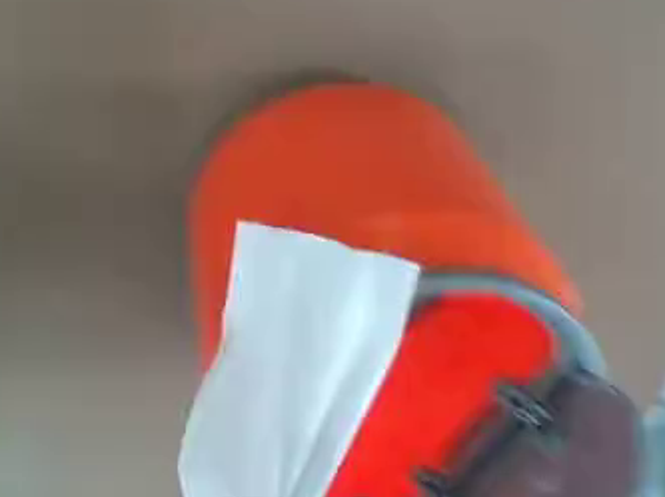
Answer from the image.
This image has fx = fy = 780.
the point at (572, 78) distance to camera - 48 cm
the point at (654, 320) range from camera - 59 cm
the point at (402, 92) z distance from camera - 45 cm
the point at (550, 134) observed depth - 50 cm
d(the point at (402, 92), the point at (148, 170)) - 16 cm
